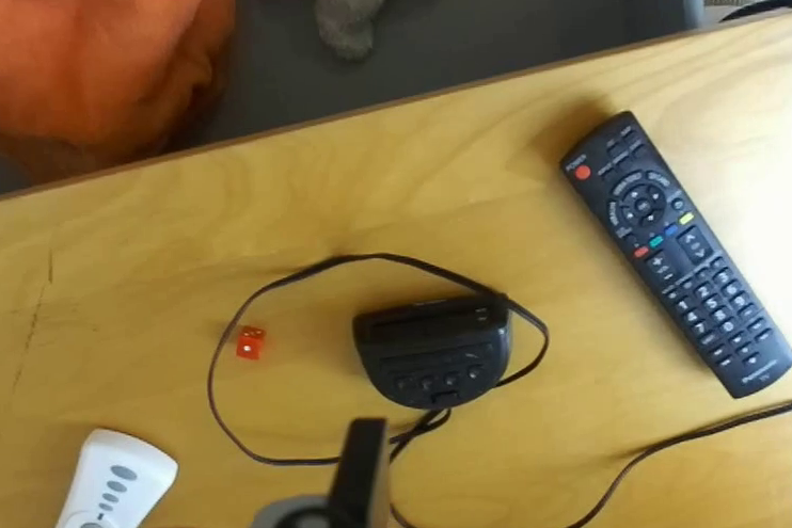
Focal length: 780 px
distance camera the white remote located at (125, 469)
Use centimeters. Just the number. 54.3
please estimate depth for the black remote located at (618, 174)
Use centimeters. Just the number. 47.2
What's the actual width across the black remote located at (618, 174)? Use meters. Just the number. 0.051
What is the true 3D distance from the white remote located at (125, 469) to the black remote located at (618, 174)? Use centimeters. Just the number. 38.3
